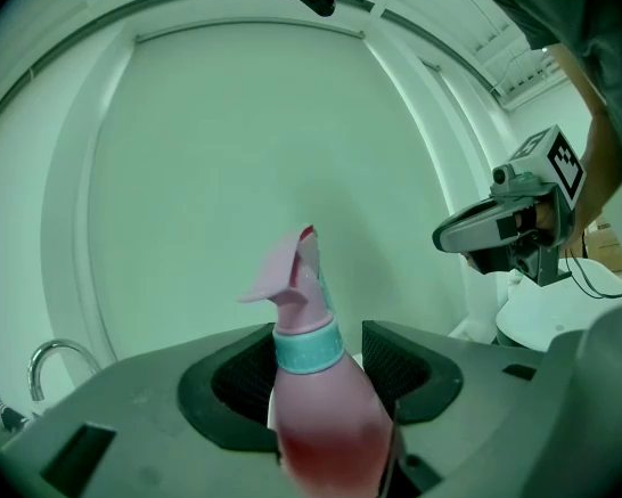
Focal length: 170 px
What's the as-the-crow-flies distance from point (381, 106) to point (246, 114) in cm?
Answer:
It's about 65.2 cm.
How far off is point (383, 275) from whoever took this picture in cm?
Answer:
Its depth is about 58.5 cm.
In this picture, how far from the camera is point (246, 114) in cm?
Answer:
That's 48.9 cm.
